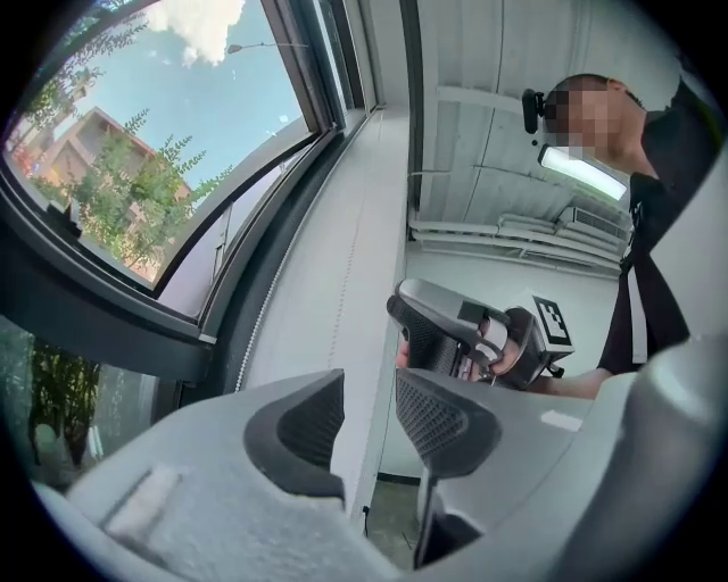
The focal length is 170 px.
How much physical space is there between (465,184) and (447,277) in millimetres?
1009

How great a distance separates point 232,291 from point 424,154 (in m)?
1.562

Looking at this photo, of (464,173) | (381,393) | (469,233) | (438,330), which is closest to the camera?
(438,330)

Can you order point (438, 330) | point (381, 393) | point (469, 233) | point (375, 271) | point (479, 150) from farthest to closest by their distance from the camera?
point (469, 233), point (479, 150), point (375, 271), point (381, 393), point (438, 330)

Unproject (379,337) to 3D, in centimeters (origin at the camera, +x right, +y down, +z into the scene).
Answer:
(2.2, 6.7, 23.5)

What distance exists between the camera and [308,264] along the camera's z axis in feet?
1.040

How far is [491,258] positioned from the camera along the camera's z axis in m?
1.794

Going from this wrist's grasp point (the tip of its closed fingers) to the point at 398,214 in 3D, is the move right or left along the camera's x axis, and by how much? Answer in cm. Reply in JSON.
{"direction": "right", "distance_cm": 6.4}

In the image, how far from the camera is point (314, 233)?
13.84 inches

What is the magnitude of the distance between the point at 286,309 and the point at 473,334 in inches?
10.86

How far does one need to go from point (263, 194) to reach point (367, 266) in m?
0.395

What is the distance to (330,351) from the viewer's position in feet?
0.783

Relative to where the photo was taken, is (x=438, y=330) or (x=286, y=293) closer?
(x=438, y=330)

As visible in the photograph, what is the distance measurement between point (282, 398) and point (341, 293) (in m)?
0.212

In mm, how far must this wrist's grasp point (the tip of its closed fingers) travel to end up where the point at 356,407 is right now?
136

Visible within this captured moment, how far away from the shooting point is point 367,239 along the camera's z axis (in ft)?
1.034

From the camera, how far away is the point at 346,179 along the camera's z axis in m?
0.429

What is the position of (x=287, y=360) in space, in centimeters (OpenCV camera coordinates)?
(-11.9, 11.1, 24.4)

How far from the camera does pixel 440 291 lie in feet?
0.475

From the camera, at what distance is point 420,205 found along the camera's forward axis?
62.65 inches

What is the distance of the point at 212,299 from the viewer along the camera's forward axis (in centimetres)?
22.8

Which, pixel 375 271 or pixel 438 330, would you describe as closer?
pixel 438 330

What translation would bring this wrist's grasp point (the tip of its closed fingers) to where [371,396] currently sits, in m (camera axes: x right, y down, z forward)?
(0.002, 0.085, 0.092)

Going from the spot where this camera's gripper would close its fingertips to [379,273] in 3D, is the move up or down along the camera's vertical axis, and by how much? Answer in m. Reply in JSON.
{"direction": "up", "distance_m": 0.080}

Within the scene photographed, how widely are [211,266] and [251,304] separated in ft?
0.561

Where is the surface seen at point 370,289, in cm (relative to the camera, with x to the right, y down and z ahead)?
(1.1, -0.1, 27.0)

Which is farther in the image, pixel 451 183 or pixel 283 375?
pixel 451 183
